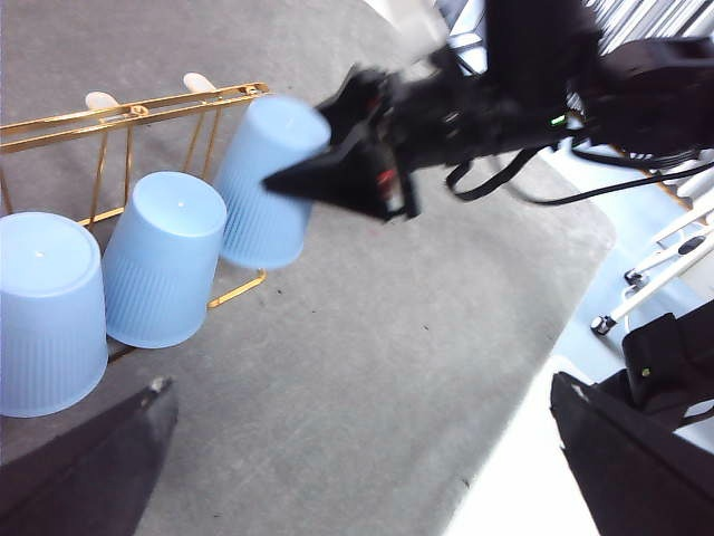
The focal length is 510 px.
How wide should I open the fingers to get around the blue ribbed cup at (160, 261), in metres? 0.070 m.
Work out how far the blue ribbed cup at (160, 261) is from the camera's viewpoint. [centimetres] 31.3 cm.
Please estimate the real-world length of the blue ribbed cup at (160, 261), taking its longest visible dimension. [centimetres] 12.7 cm.
